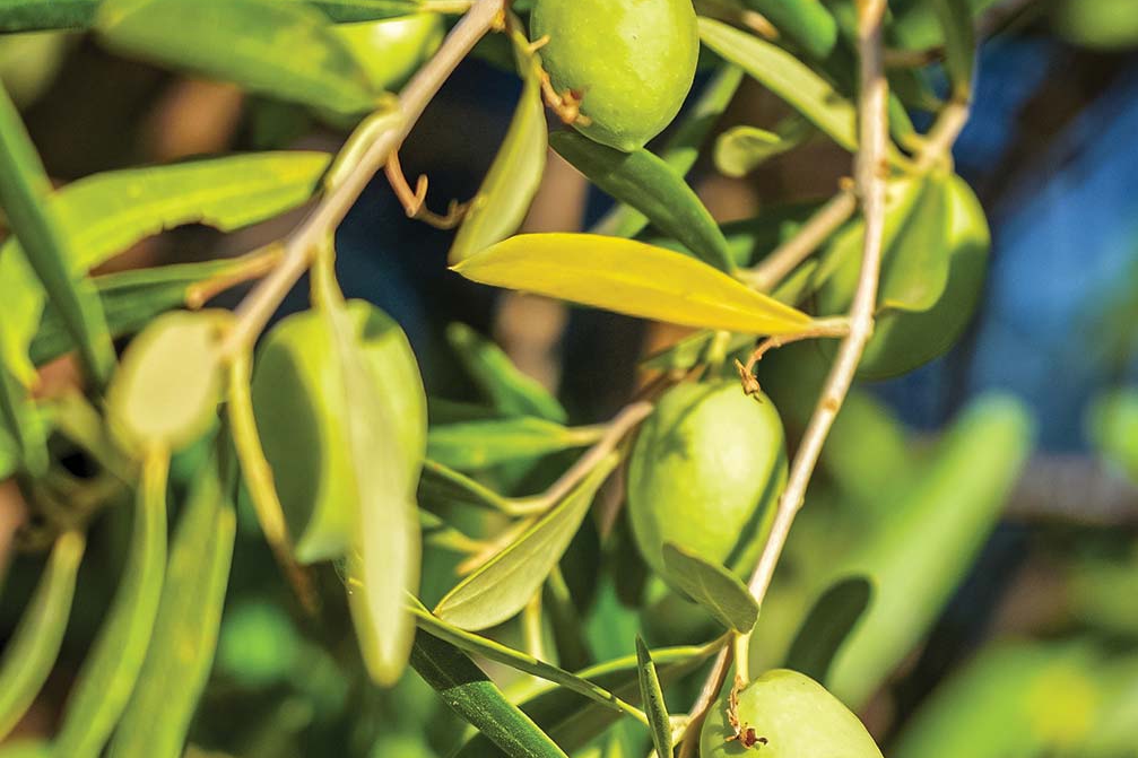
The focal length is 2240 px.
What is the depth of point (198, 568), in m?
0.213
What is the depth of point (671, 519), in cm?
22.8
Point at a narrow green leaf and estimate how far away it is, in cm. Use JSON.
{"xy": [162, 690], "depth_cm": 21.1}
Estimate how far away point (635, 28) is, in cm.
20.3
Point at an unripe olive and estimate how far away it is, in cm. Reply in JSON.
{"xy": [320, 419], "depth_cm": 19.0}
